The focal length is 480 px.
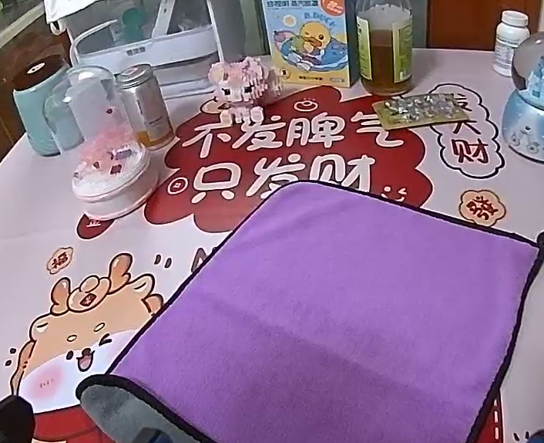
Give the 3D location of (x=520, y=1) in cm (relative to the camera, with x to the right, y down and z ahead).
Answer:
(39.4, -39.2, 65.8)

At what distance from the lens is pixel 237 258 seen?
0.455 meters

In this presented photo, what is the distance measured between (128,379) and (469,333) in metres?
0.285

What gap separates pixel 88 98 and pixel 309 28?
318 mm

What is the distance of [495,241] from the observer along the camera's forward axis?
408mm

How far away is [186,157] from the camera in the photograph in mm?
610

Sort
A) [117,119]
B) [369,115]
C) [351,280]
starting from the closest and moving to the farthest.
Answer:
[351,280]
[117,119]
[369,115]

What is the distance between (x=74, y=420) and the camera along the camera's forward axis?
36.5cm

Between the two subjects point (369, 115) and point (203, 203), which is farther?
point (369, 115)

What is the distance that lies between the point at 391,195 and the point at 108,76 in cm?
34.1

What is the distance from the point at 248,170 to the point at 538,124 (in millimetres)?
339

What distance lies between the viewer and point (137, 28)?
66.6cm

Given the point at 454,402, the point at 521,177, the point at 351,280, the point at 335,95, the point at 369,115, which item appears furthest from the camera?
the point at 335,95

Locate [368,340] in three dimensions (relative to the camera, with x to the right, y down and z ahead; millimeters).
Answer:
(77, 95, 364)

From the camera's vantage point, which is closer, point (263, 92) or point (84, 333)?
point (84, 333)

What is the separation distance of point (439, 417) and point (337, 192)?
0.867ft

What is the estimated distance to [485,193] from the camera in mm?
470

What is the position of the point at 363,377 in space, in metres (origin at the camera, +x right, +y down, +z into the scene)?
(0.069, 0.118, 0.342)

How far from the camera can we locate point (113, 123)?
0.518m

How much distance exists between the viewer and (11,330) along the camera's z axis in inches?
17.96

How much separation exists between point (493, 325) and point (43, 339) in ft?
1.417

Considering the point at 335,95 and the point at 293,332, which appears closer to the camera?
the point at 293,332

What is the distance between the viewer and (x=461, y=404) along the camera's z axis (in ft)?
1.010
